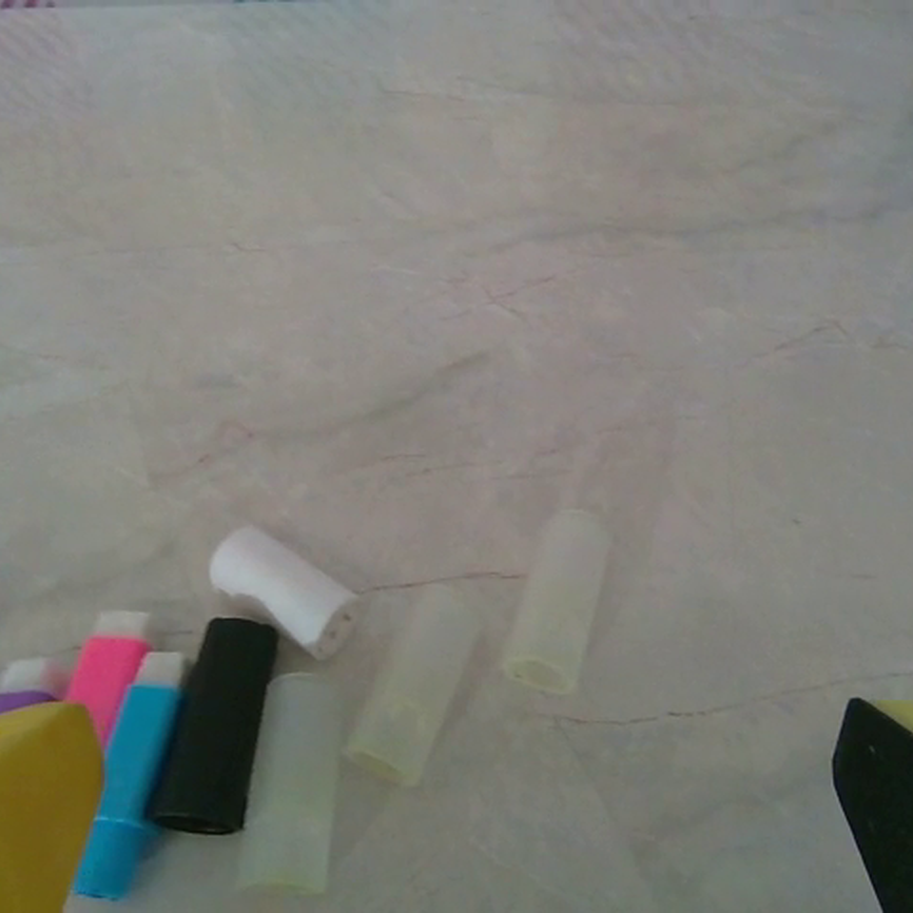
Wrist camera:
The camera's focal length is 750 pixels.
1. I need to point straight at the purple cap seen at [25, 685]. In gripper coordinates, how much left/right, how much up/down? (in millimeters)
To center the purple cap seen at [25, 685] on the tool axis, the gripper moves 86 mm to the left and 31 mm down.
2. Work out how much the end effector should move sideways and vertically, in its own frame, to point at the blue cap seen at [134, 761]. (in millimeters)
The alignment correction needed for the blue cap seen at [134, 761] in the gripper's own frame is 60 mm to the left and 35 mm down.
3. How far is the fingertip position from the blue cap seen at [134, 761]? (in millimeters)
74 mm, roughly.
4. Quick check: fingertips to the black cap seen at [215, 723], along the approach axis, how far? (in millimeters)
About 34 mm, forward only.
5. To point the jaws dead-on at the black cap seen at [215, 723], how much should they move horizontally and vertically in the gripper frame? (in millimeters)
The alignment correction needed for the black cap seen at [215, 723] in the gripper frame is 47 mm to the left and 33 mm down.
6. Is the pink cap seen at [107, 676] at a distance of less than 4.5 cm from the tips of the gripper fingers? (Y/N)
N
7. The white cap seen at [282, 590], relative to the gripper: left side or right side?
From what I can see, left.
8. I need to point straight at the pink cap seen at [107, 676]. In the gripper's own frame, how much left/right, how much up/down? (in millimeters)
The in-plane displacement from the gripper axis to the pink cap seen at [107, 676] amounts to 70 mm to the left and 30 mm down.
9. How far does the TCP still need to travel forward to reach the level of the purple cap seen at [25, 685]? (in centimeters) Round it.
The purple cap seen at [25, 685] is 4 cm ahead.
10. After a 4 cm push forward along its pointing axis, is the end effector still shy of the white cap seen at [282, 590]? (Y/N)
Y
